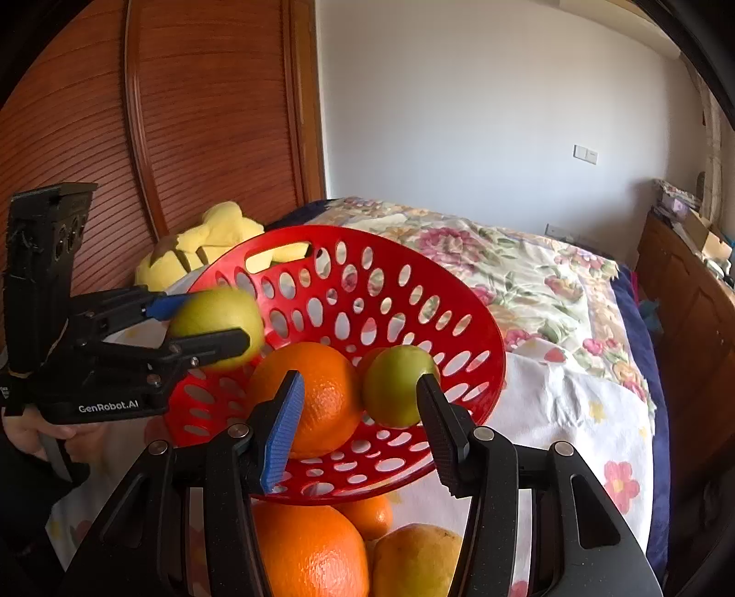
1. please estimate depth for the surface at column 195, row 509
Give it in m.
Depth: 0.145 m.
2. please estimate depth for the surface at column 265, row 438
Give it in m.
Depth: 0.075 m.
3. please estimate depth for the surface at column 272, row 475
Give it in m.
Depth: 0.069 m.
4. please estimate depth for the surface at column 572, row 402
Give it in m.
Depth: 0.204 m.
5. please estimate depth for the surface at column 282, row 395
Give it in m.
Depth: 0.098 m.
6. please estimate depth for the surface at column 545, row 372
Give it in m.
Depth: 0.236 m.
